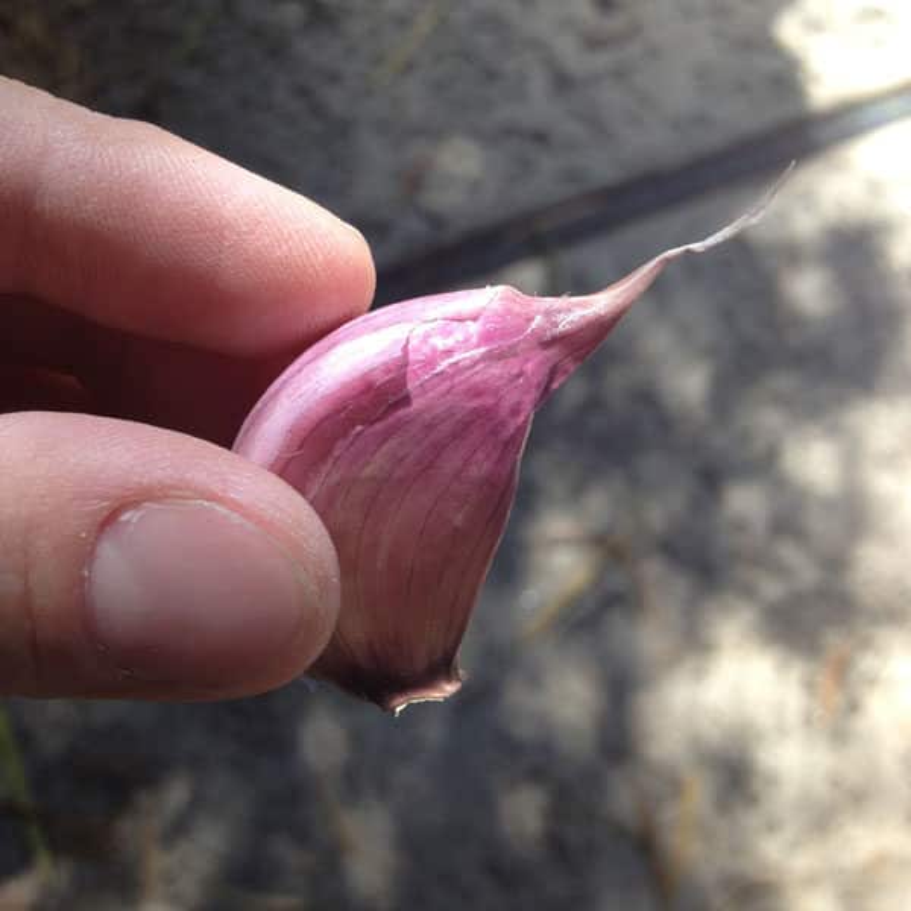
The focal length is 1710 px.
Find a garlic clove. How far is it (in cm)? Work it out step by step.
Location: (427, 459)
Opposite edges: (313, 673), (773, 190)
Apparent size = sqrt((773 - 313)^2 + (673 - 190)^2) = 667 px
True size ≈ 4.3 cm
Depth = focal length * true size / apparent size = 1710 * 4.3 / 667 = 11.0 cm
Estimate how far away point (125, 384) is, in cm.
14.1
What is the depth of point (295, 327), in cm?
13.1
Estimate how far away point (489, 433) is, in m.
0.109
